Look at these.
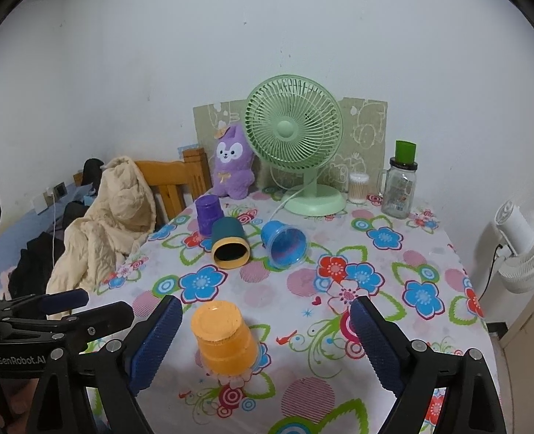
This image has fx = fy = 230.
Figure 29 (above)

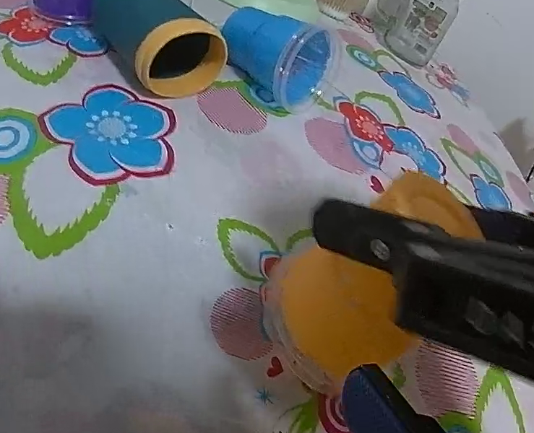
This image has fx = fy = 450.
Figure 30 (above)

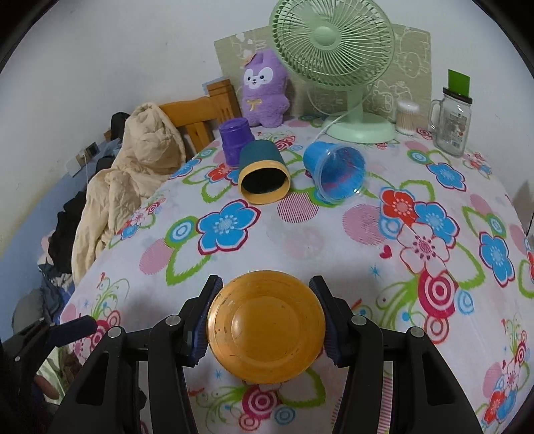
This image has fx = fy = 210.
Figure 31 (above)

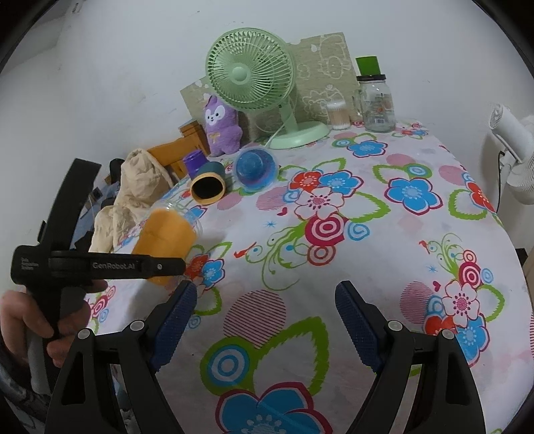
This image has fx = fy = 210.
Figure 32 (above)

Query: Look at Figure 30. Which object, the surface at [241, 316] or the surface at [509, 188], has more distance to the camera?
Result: The surface at [509, 188].
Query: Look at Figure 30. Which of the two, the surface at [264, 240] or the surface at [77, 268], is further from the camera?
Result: The surface at [264, 240].
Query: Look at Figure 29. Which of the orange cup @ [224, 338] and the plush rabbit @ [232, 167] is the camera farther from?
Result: The plush rabbit.
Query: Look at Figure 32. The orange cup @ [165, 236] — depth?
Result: 19.4 cm.
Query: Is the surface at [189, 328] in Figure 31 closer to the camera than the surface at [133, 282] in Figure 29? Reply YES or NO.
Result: YES.
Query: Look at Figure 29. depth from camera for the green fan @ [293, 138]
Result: 42.8 cm.
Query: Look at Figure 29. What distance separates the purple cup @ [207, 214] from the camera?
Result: 46.7 cm.
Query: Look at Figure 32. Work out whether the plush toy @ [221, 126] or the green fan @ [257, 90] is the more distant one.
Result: The plush toy.
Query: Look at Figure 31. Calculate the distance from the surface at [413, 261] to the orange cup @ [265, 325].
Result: 17.5 cm.
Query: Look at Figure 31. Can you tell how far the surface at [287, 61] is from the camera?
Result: 28.4 cm.
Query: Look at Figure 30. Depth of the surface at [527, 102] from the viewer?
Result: 84.0 cm.
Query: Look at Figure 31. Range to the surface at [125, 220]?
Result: 41.1 cm.
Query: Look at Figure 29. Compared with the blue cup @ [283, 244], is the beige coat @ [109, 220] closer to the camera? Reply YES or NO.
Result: NO.
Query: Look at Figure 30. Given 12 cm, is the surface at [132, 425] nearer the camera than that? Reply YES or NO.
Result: NO.
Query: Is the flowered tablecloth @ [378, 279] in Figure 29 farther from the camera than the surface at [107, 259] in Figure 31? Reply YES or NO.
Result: YES.
